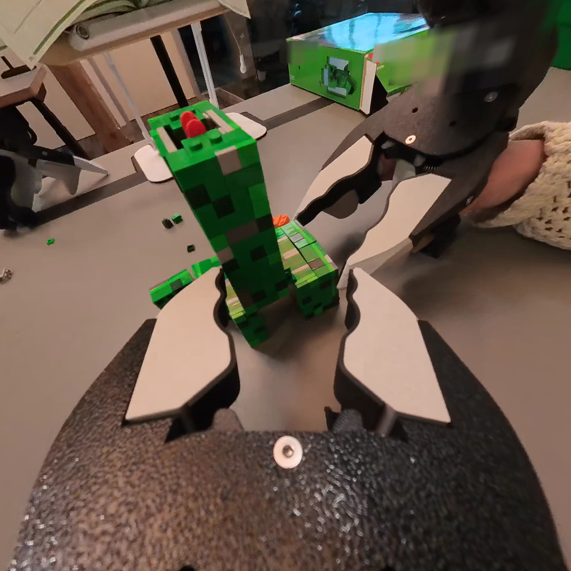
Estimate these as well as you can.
<question>Estimate depth: the grey table at (77, 309). Answer in a sentence.</question>
<answer>The grey table at (77, 309) sits about 25.0 cm away.</answer>
<question>I need to know: is the point at (225, 211) over 23 cm from the camera? Write 1 for yes and 0 for no.</question>
<answer>0</answer>
<question>The green box at (333, 74) vs the point at (533, 257): is the first one farther from the camera? Write 1 for yes and 0 for no.</question>
<answer>1</answer>
<question>Check whether the point at (41, 303) lies at a greater depth than the tall green lego tower at (228, 222). Write 1 for yes and 0 for no.</question>
<answer>1</answer>
<question>how far away is the point at (15, 464) from the camera in this shot
Tell me briefly.</question>
<answer>17.0 cm from the camera.</answer>
<question>What is the distance between the camera and the point at (8, 339)? Tell me briefly.</question>
<answer>Depth: 24.0 cm.</answer>
<question>Report the depth value at the point at (219, 99). Answer in a sentence.</question>
<answer>It's roughly 297.5 cm from the lens.</answer>
<question>How far is the point at (15, 464) located from the green box at (333, 74)? Tell me briefly.</question>
<answer>Best guess: 63.7 cm.</answer>
